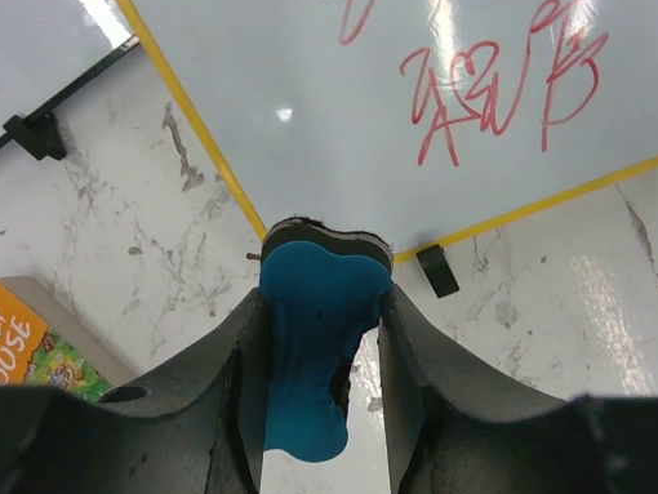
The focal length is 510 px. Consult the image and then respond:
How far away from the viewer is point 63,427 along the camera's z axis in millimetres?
38

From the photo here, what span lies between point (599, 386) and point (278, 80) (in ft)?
0.767

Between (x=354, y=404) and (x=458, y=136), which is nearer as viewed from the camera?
(x=458, y=136)

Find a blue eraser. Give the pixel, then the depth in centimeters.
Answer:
(312, 347), 13.5 centimeters

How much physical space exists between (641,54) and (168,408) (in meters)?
0.249

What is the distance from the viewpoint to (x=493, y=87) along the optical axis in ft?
0.750

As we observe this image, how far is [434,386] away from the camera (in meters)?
0.080

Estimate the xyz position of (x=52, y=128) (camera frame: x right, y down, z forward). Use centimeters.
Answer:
(-19.4, -8.3, 35.1)

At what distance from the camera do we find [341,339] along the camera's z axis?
0.441 ft

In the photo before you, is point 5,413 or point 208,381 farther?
point 208,381

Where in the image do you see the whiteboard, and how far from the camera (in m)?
(428, 65), 0.223 m

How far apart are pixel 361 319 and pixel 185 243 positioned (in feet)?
0.760

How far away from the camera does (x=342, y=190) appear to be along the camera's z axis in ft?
0.837

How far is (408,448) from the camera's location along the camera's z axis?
3.76 inches

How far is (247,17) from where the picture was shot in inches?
8.33

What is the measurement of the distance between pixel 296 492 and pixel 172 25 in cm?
27.0

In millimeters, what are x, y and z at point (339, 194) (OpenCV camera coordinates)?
(6, -27, 256)

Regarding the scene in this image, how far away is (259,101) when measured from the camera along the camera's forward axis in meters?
0.231

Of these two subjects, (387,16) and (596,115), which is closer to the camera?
(387,16)
